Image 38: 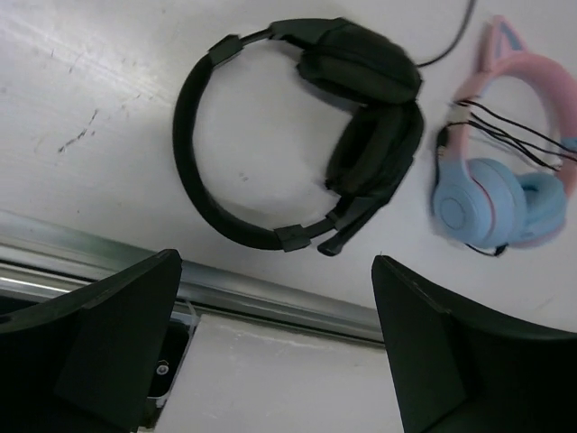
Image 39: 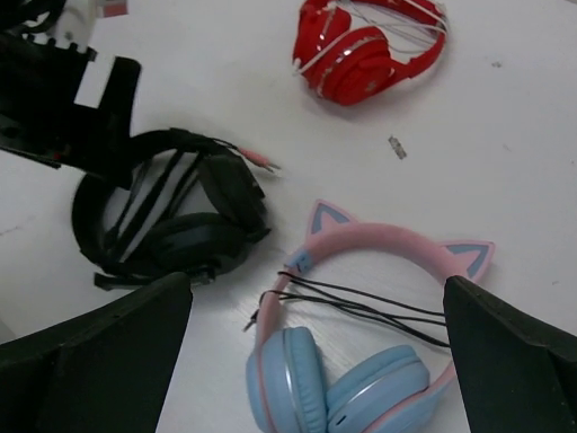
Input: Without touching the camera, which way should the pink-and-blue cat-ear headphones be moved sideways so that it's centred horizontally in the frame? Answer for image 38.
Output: left
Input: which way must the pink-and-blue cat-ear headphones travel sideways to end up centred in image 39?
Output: left
